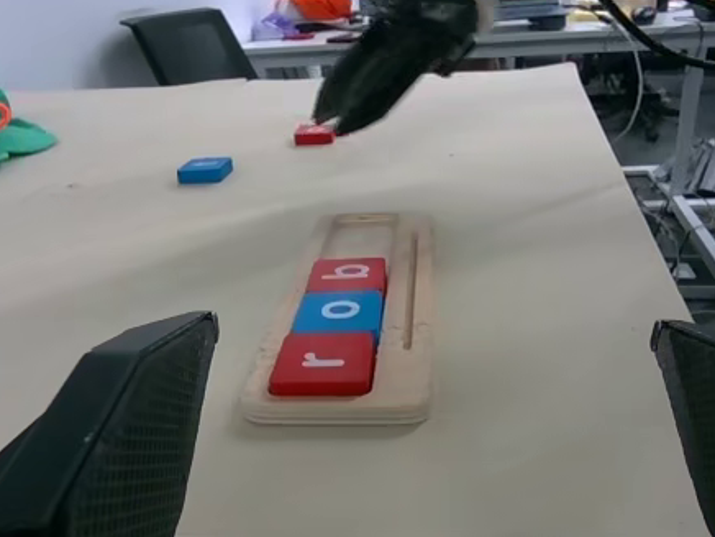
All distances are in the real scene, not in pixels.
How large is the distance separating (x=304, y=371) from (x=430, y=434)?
0.143ft

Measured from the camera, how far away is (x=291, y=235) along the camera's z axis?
33.1 centimetres

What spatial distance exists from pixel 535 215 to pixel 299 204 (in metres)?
0.132

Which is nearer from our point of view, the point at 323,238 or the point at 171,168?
the point at 323,238

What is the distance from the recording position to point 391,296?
0.812 feet

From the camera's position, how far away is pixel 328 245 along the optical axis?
30.7 cm

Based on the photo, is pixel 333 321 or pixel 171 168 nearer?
pixel 333 321

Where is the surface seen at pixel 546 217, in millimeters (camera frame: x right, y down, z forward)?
(95, -26, 323)

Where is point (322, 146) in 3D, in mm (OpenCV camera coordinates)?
(-27, -91, 491)

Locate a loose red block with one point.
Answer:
(310,137)

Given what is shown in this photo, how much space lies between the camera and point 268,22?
1562 mm

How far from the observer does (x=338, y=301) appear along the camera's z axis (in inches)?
9.46

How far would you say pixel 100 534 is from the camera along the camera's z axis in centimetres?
6.2

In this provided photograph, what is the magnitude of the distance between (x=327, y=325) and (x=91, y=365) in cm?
15.2

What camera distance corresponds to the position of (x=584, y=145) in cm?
43.0

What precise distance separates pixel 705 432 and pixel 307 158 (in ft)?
1.329

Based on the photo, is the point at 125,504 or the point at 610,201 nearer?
the point at 125,504

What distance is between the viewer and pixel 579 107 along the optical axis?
20.50 inches
